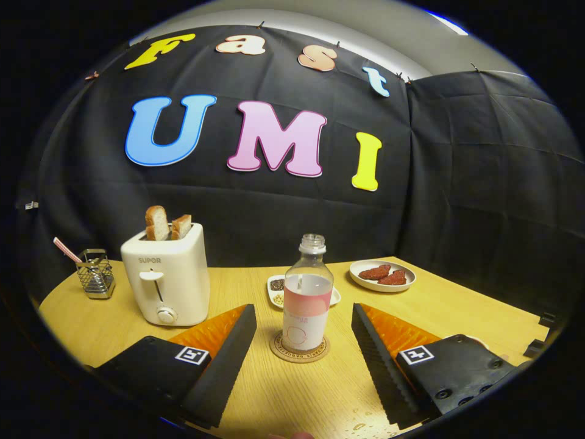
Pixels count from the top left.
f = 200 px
depth order the small seed dish seen at (278, 289) vs the white toaster seen at (166, 278) - farther: the small seed dish
the spot at pixel (245, 225)/the spot at pixel (312, 361) closer to camera: the spot at pixel (312, 361)
the round cork coaster seen at (300, 350) camera range: 9.0 inches
distant one of the spot at pixel (386, 244), the spot at pixel (401, 287): the spot at pixel (386, 244)
camera proximity the spot at pixel (172, 287) vs the spot at pixel (376, 368): the spot at pixel (376, 368)
camera range to the spot at pixel (327, 372): 7.4 inches
straight-line distance the spot at pixel (376, 368) to the small seed dish seen at (278, 289): 14.9 inches
